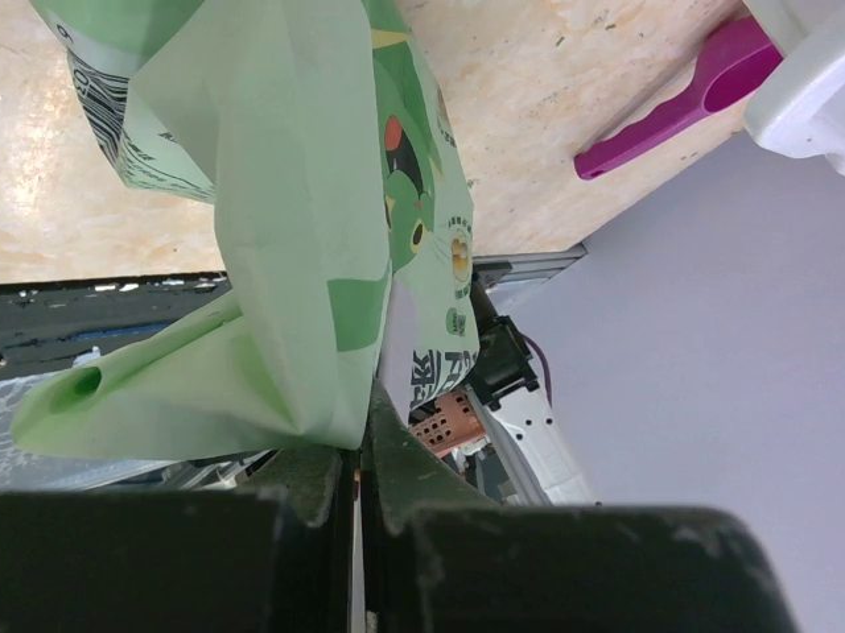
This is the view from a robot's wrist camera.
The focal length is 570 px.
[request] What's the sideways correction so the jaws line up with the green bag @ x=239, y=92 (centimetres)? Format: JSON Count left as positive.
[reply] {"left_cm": 2.2}
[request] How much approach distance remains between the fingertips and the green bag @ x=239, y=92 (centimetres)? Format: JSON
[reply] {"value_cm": 1.5}
